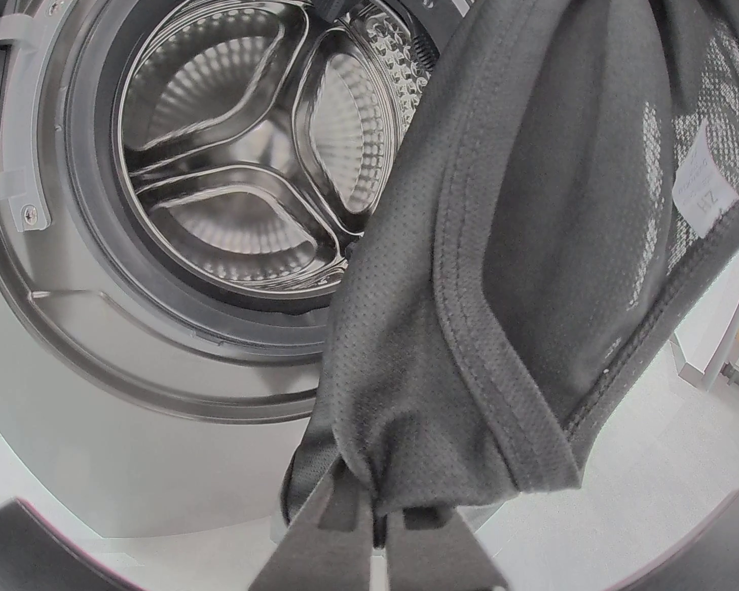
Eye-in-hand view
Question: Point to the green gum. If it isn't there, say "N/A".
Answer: N/A

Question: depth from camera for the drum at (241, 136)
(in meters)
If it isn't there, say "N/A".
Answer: 0.33 meters

